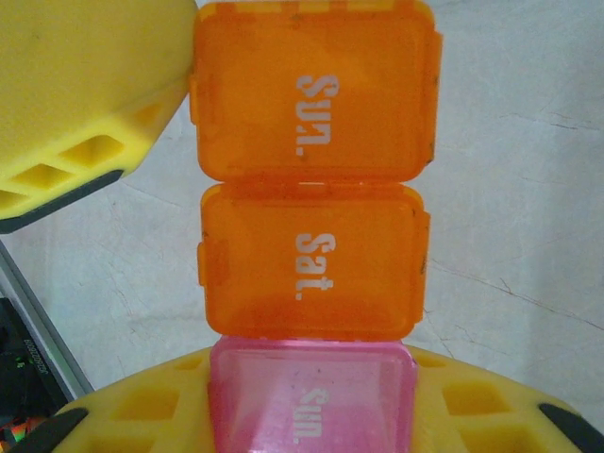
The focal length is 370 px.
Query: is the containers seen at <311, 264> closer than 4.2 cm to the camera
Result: nope
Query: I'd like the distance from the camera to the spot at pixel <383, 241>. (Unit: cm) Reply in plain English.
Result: 6.3 cm from the camera.
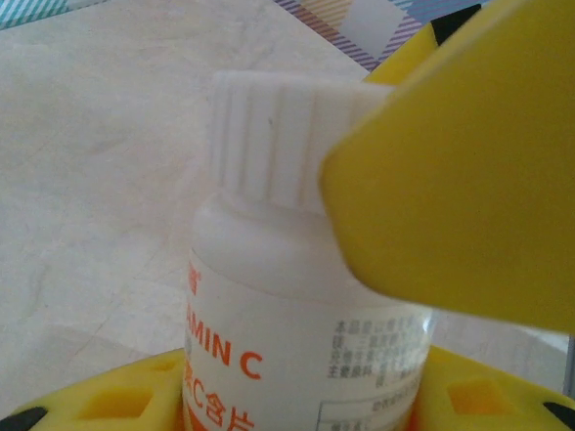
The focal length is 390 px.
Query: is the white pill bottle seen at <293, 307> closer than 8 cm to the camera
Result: yep
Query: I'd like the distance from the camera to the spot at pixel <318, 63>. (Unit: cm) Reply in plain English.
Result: 57.7 cm from the camera.
